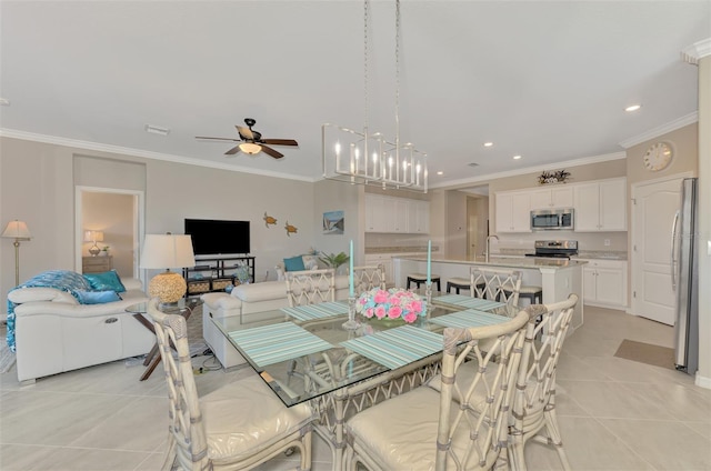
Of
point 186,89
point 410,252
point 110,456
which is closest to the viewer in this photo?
point 110,456

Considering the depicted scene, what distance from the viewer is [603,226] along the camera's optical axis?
5.04 m

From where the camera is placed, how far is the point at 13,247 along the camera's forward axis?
13.8 ft

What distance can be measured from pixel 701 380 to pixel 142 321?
4757 millimetres

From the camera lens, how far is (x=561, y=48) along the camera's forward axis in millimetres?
2238

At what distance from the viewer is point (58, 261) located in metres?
4.50

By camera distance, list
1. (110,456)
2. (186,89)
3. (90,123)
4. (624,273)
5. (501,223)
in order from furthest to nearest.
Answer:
1. (501,223)
2. (624,273)
3. (90,123)
4. (186,89)
5. (110,456)

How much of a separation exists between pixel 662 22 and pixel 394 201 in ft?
17.4

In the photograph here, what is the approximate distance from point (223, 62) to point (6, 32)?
145 cm

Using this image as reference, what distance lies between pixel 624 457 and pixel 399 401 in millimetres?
1403

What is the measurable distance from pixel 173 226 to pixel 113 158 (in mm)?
1385

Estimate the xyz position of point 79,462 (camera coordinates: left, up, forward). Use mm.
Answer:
(1508, -1241, 1617)

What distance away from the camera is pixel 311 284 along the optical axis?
2625 mm

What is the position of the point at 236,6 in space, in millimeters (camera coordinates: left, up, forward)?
(751, 1443, 1862)

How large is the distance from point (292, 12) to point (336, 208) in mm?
4852

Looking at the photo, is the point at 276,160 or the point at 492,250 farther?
the point at 492,250

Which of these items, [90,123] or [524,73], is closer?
[524,73]

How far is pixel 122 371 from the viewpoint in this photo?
2.67 meters

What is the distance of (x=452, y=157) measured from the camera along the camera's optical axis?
5.22 metres

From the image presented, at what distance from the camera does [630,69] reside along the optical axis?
8.32ft

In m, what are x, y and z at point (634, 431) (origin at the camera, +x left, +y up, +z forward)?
(-1.76, -1.23, 1.86)

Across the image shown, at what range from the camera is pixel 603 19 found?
77.2 inches

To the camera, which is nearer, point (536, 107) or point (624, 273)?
point (536, 107)
